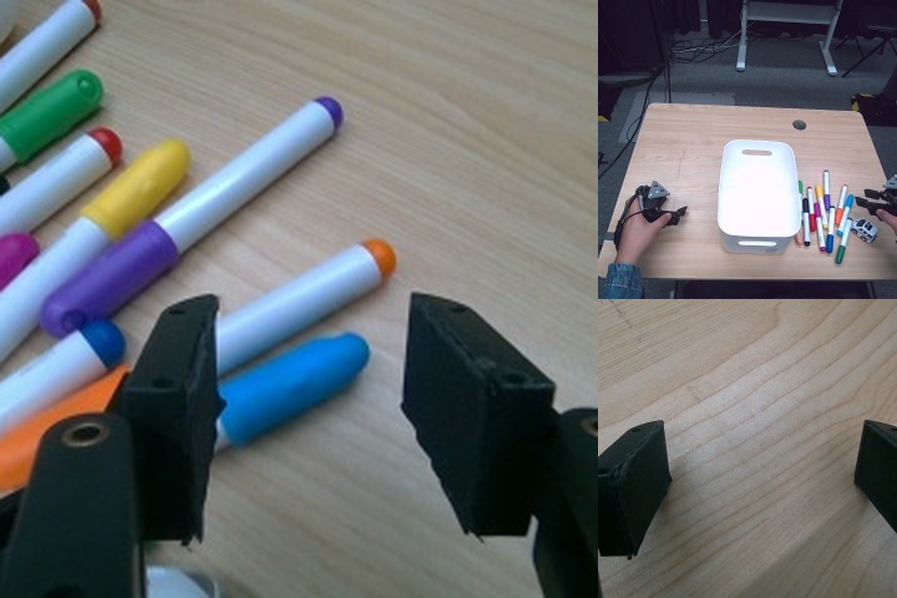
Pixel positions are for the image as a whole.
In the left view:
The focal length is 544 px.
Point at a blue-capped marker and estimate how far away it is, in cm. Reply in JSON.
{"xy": [287, 385], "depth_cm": 14.9}
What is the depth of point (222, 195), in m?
0.188
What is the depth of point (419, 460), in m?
0.154
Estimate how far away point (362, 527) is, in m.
0.146
